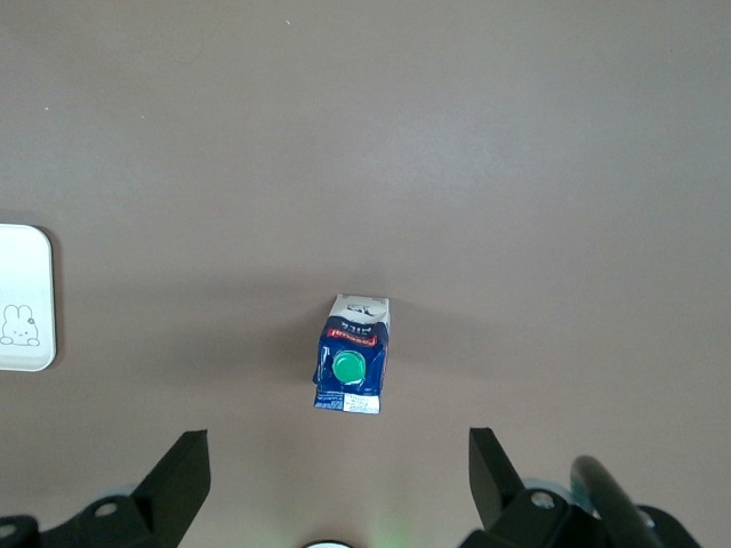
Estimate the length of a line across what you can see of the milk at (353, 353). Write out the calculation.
Actual size ≈ 7.3 cm
Opposite edges: (319, 349), (387, 357)
Apparent size = sqrt((387 - 319)^2 + (357 - 349)^2) = 68 px
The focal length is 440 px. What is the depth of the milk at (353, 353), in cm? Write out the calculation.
Distance from the camera = focal length * actual size / apparent size = 440 * 7.3 / 68 = 47.2 cm
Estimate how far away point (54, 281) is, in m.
0.645
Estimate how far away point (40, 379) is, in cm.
67.3
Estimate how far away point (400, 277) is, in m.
0.634
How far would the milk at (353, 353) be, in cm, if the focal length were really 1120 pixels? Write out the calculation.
Distance from the camera = focal length * actual size / apparent size = 1120 * 7.3 / 68 = 120.2 cm
